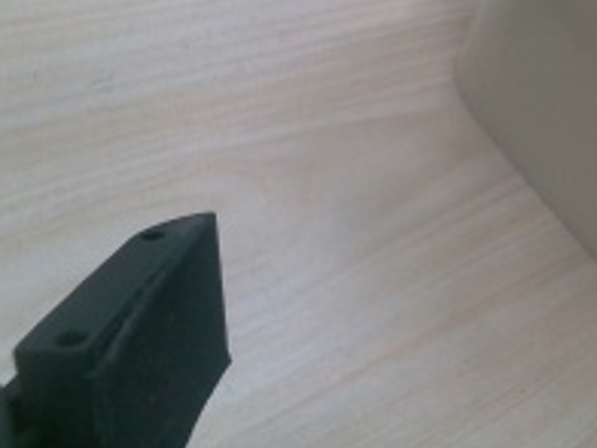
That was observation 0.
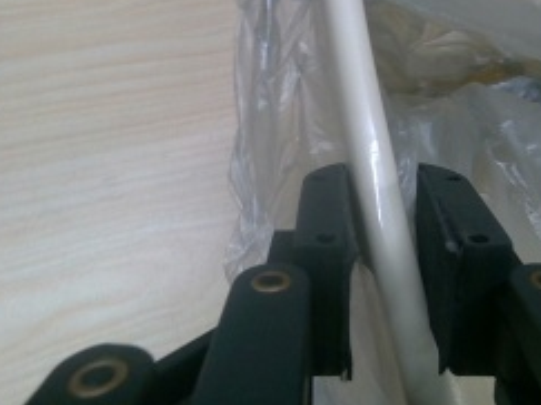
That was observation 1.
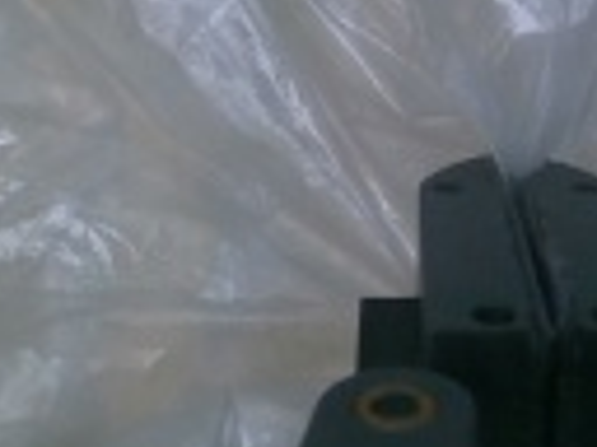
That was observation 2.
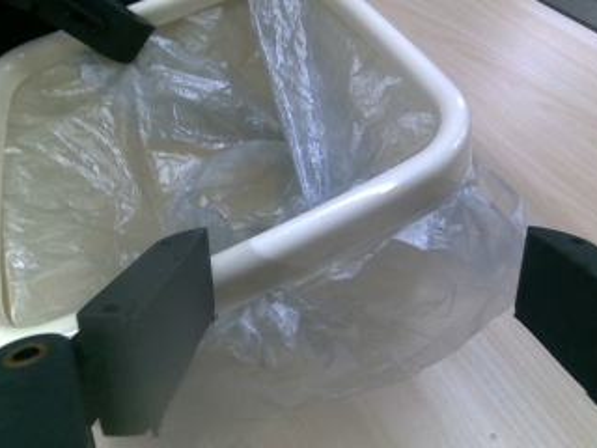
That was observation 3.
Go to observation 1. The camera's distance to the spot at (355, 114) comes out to 9.1 cm.
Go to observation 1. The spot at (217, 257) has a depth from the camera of 24.4 cm.
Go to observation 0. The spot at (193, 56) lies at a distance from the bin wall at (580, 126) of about 12.1 cm.
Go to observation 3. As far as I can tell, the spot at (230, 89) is 21.7 cm from the camera.
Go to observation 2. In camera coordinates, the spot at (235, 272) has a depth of 15.8 cm.
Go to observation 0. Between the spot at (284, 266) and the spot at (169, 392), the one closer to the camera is the spot at (169, 392).
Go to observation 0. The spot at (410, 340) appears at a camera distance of 18.3 cm.
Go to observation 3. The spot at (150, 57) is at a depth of 20.2 cm.
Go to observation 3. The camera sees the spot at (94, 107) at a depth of 19.7 cm.
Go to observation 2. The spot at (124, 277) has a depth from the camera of 16.1 cm.
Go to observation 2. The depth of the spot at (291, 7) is 16.6 cm.
